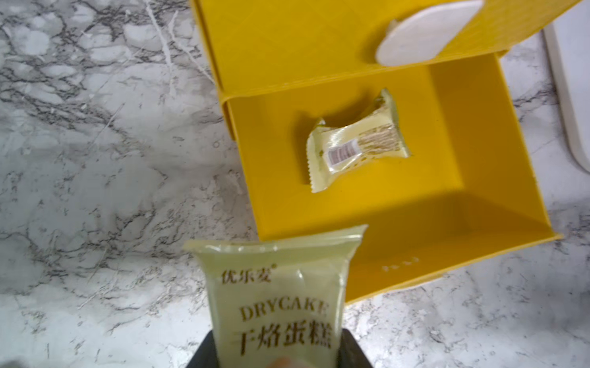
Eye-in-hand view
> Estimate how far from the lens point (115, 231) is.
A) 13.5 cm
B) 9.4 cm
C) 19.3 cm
C
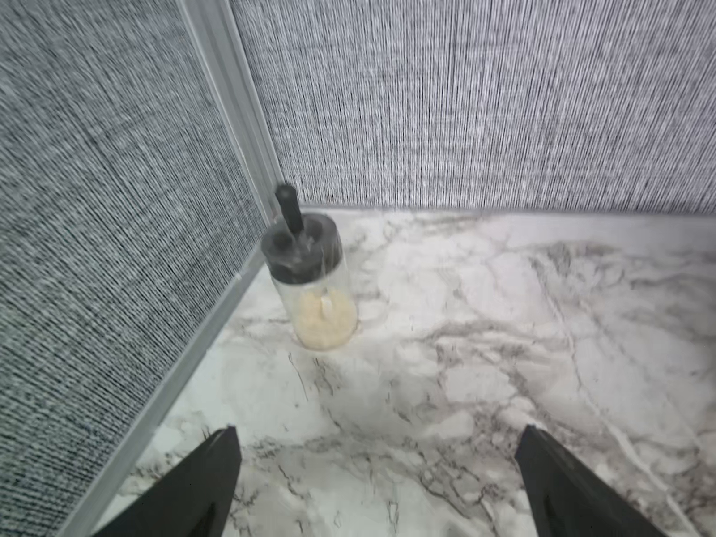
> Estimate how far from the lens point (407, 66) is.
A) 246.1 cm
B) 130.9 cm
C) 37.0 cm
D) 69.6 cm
C
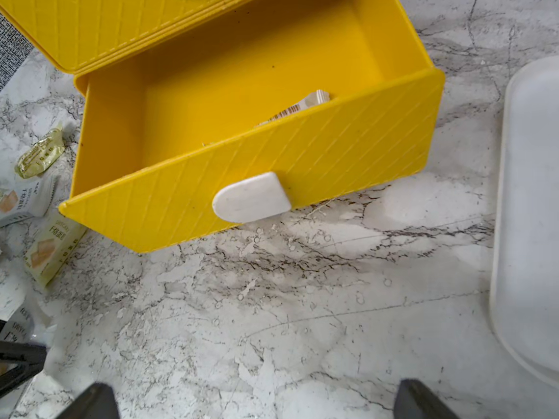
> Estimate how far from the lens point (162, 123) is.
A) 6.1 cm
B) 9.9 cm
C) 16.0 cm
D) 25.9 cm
D
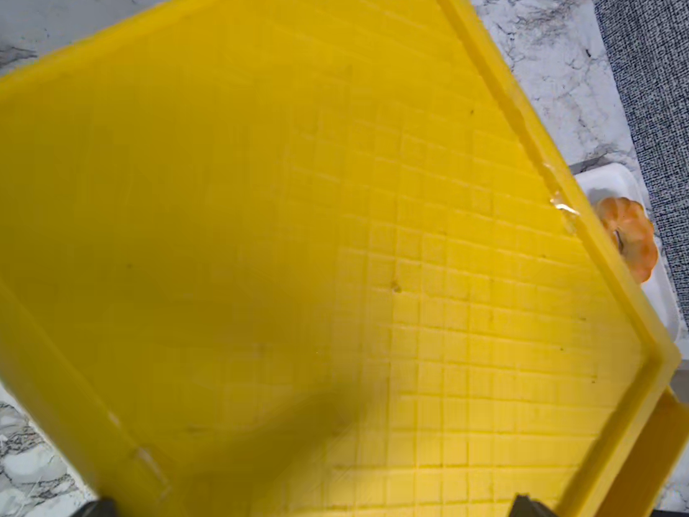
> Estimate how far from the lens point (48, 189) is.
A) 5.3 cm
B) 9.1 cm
B
